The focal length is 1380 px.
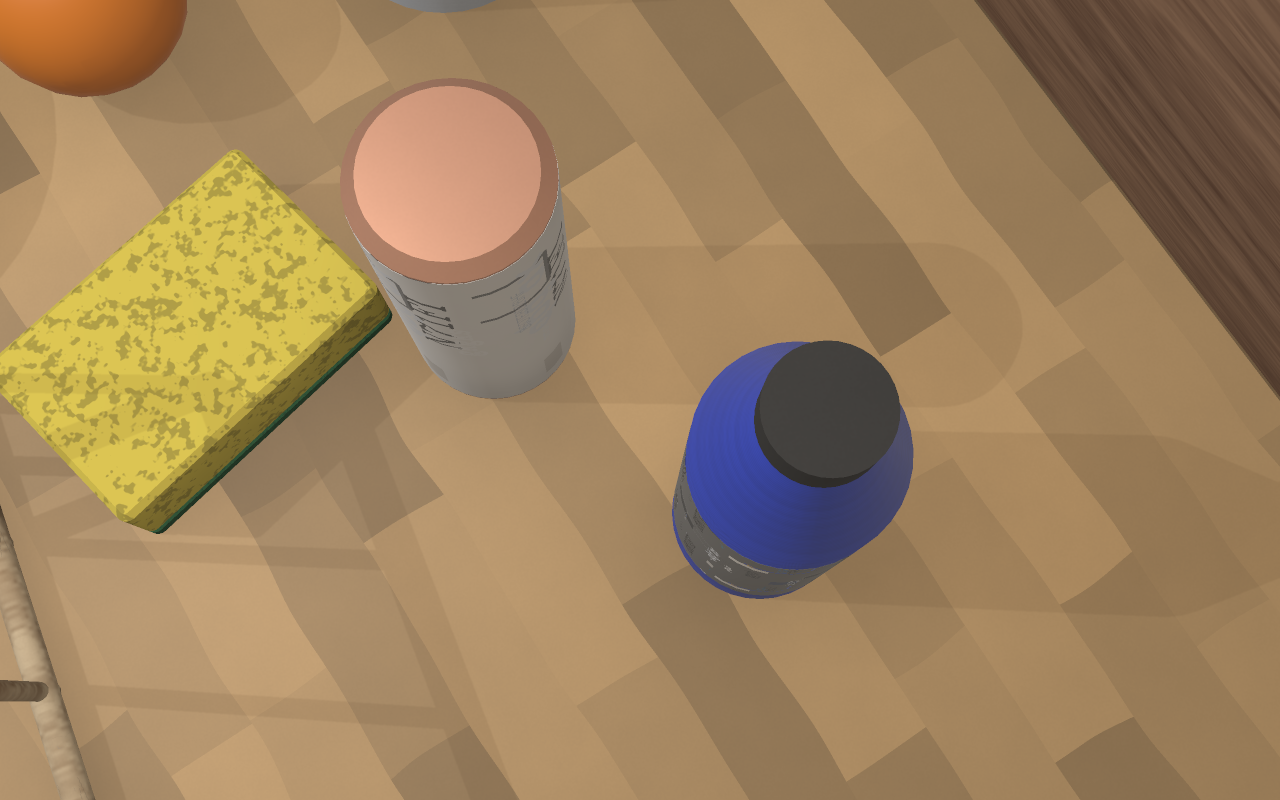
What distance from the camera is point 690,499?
1.180 ft

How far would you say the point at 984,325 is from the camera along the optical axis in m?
0.465

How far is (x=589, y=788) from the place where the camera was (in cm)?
43.1

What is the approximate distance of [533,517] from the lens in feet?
1.473

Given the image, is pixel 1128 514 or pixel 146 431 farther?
pixel 1128 514

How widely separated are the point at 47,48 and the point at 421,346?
15.1 centimetres

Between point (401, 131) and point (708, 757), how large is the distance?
217mm

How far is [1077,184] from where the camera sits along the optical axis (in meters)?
0.477

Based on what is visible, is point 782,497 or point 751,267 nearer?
point 782,497

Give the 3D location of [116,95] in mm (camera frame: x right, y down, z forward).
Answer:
(-181, -105, 479)

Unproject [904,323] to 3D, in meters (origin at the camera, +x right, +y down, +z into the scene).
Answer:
(0.089, -0.026, 0.465)

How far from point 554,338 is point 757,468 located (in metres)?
0.123

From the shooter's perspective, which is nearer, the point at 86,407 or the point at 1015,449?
the point at 86,407

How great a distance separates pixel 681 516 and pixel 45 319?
0.675 feet

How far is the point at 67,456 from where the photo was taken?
0.418 metres

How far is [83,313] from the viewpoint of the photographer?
428 mm

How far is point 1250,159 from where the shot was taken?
1.515ft
